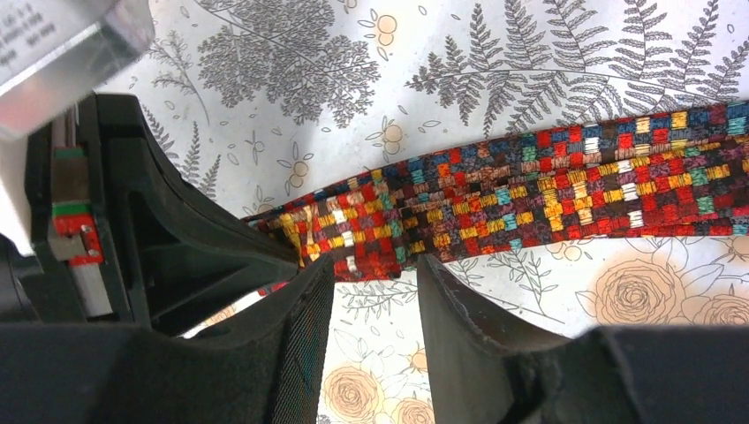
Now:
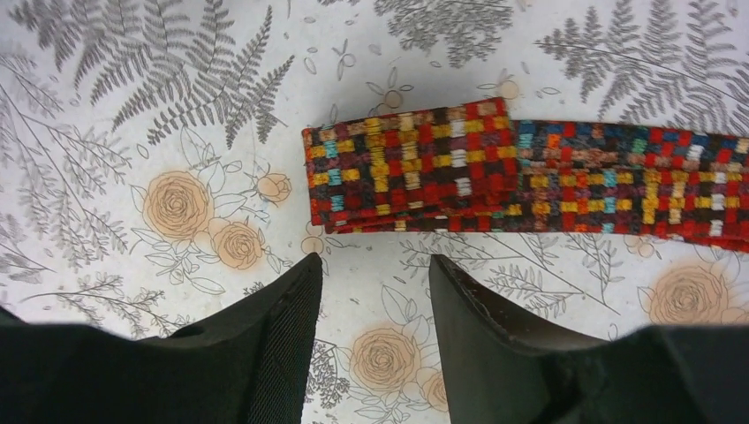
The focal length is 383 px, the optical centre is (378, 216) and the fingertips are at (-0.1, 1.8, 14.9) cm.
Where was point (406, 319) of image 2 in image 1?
[361, 356]
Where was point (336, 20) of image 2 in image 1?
[242, 117]
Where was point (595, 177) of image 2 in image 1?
[487, 199]
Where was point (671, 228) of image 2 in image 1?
[585, 229]
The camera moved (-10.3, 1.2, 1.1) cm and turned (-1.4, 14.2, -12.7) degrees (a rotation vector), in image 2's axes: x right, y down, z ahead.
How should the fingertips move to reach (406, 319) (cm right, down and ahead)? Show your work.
Match in image 1: (361, 356)
Lens distortion: small
Without the rotation = (361, 356) rotated by (1.4, -14.2, 12.7) degrees = (233, 334)
Disparity in x = 233 - 406 = -173 px
Pixels from centre = 233 - 378 = -145 px
Depth = (focal length × move right - pixels from centre × move ahead) / disparity = (383 × (-10.3) - (-145) × 1.1) / (-173) = (-3944.9 - (-159.5)) / (-173) = -3785.4 / (-173) = 21.9 cm
Right of the camera = (x - centre x) × depth / focal length = (406 - 378) × 21.9 / 383 = 1.6 cm
Down from the camera = (y - centre y) × depth / focal length = (319 - 216) × 21.9 / 383 = 5.9 cm
Offset = (right, down, depth) - fingertips = (1.6, 5.9, 21.9) - (-0.1, 1.8, 14.9) = (1.7, 4.1, 7.0) cm
If I closed now, would that point be between the fingertips? no
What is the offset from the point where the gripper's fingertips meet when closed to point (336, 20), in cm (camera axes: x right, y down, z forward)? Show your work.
Match in image 1: (242, 117)
Lens distortion: small
Without the rotation = (242, 117) rotated by (1.4, -14.2, 12.7) degrees = (153, 51)
Disparity in x = 153 - 336 = -183 px
Pixels from centre = 153 - 378 = -225 px
Depth = (focal length × move right - pixels from centre × move ahead) / disparity = (383 × (-10.3) - (-225) × 1.1) / (-183) = (-3944.9 - (-247.5)) / (-183) = -3697.4 / (-183) = 20.2 cm
Right of the camera = (x - centre x) × depth / focal length = (336 - 378) × 20.2 / 383 = -2.2 cm
Down from the camera = (y - centre y) × depth / focal length = (20 - 216) × 20.2 / 383 = -10.3 cm
Offset = (right, down, depth) - fingertips = (-2.2, -10.3, 20.2) - (-0.1, 1.8, 14.9) = (-2.1, -12.1, 5.3) cm
If I closed now, would that point be between the fingertips? no
